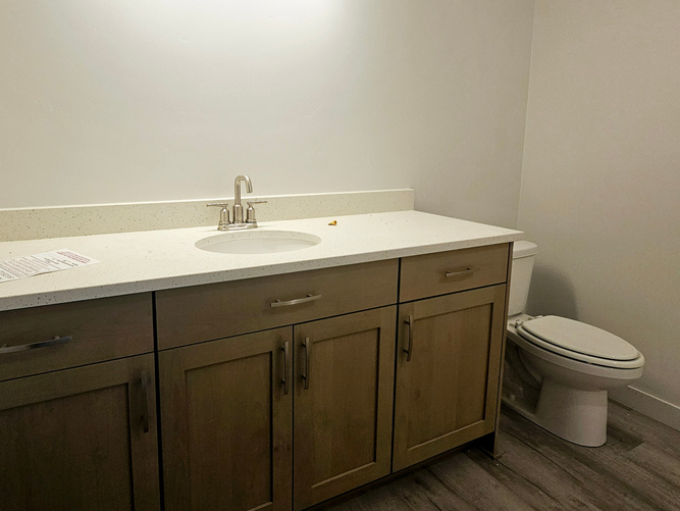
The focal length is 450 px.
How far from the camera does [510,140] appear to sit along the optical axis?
2.53 m

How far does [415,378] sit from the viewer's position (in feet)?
5.27

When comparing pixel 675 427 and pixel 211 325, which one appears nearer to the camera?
pixel 211 325

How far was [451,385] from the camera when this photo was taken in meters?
1.72

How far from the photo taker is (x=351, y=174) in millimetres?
1992

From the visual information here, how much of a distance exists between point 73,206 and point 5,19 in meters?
0.60

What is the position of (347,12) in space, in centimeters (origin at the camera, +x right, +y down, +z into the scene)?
(2, -102, 182)

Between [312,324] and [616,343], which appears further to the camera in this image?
[616,343]

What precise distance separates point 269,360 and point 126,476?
0.44 metres

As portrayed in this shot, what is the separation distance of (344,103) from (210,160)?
646 mm

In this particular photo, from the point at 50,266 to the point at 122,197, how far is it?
0.48 m

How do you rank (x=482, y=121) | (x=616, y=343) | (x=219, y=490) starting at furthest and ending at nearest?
(x=482, y=121) > (x=616, y=343) > (x=219, y=490)

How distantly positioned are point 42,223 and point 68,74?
1.60ft

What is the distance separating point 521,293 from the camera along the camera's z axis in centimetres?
230

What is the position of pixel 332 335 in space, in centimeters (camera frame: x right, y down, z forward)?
(-3, 23, 137)

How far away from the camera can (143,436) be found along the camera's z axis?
110 cm

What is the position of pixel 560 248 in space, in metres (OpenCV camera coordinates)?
(1.12, -0.06, 2.53)

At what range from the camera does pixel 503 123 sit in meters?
2.47

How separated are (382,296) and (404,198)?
815 millimetres

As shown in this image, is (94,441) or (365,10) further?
(365,10)

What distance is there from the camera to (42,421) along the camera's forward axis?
97 cm

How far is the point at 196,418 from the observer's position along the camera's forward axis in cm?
118

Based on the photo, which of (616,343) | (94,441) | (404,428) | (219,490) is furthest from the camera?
(616,343)
